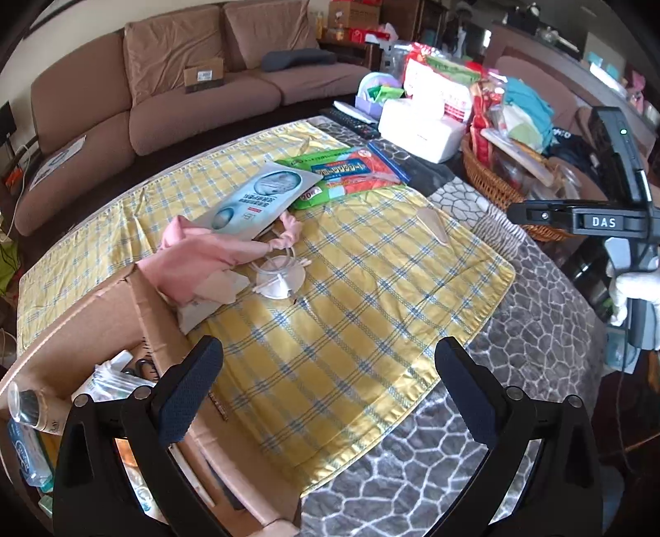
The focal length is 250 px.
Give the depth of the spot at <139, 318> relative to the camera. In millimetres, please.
146 mm
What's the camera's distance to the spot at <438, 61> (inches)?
17.9 in
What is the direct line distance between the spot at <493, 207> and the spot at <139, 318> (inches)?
20.7 in
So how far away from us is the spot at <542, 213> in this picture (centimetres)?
14.5 cm
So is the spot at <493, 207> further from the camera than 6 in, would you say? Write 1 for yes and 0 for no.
1
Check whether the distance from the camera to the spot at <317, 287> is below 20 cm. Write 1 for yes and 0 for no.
0
